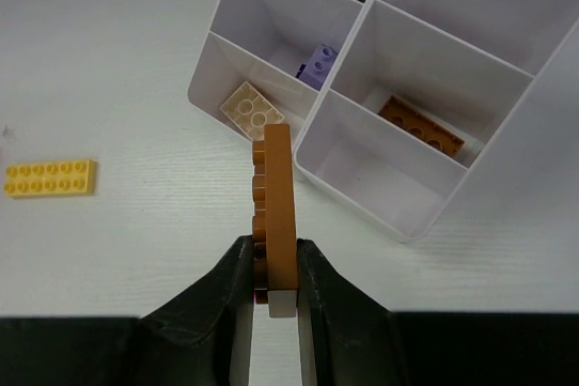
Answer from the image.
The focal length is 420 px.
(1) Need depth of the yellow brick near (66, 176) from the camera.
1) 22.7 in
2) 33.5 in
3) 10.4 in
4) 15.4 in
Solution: 4)
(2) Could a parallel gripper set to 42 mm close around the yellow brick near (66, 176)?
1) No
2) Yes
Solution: 2)
